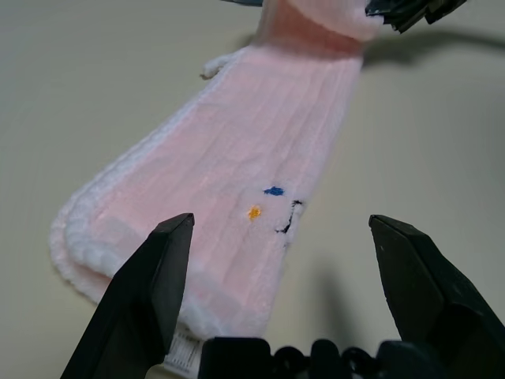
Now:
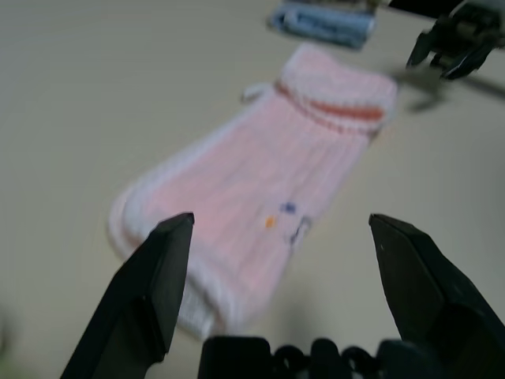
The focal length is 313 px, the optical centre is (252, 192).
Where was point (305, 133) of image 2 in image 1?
[280, 101]
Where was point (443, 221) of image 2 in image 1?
[455, 178]
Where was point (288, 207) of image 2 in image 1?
[274, 191]
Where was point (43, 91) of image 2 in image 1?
out of view
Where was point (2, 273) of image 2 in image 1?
out of view
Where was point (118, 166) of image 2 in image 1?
[57, 174]
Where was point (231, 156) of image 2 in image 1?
[196, 140]
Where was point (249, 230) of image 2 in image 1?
[230, 227]
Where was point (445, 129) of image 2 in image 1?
[434, 76]
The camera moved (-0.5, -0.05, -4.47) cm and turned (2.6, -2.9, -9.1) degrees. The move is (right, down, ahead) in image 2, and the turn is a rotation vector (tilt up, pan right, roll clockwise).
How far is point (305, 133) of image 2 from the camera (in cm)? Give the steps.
Same point in image 1: (280, 101)
Lens distortion: small
Without the rotation = (280, 101) rotated by (-2.6, 2.9, 9.1) degrees = (308, 122)
Shift in y = 122 - 133 = -11 px
Pixels from centre = 122 - 192 = -70 px
Depth = (focal length * move down - pixels from centre * move ahead) / shift = (313 * (-0.05) - (-70) * (-4.47)) / (-11) = (-15.65 - 312.9) / (-11) = -328.55 / (-11) = 29.9 cm
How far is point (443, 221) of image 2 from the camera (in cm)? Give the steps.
Same point in image 1: (455, 178)
Lens distortion: small
Without the rotation = (455, 178) rotated by (-2.6, 2.9, 9.1) degrees = (477, 227)
Shift in x = 477 - 443 = 34 px
Pixels from centre = 477 - 252 = 225 px
Depth = (focal length * move right - pixels from centre * move ahead) / shift = (313 * (-0.5) - 225 * (-4.47)) / 34 = (-156.5 - (-1005.75)) / 34 = 849.25 / 34 = 25.0 cm
